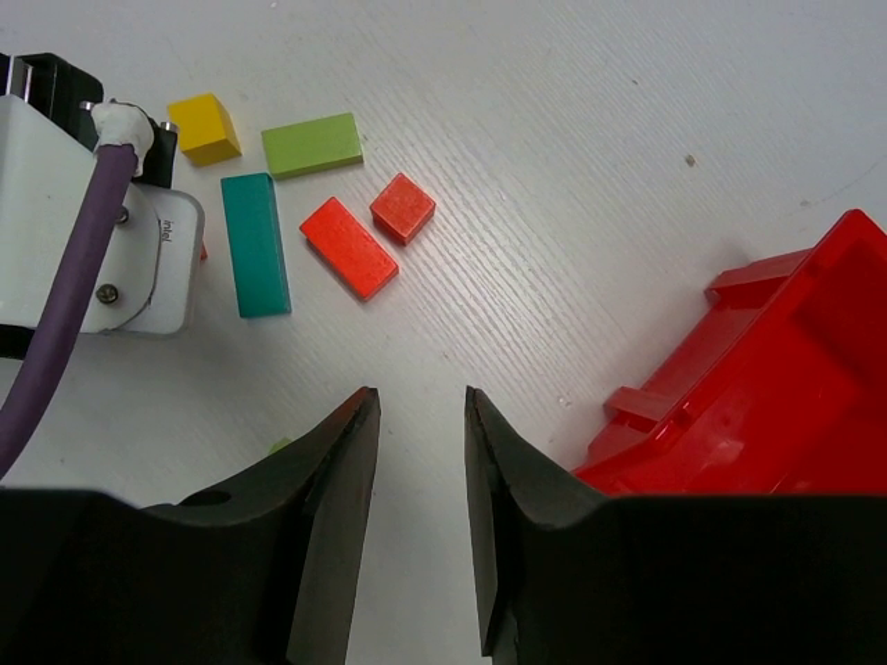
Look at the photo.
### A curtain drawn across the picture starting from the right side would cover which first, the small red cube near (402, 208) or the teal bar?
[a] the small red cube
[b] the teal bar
a

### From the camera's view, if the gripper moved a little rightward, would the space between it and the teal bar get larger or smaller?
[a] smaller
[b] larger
b

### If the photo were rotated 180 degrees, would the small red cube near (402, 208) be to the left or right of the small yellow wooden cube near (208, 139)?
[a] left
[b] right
a

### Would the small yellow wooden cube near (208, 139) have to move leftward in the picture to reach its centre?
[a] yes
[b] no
b

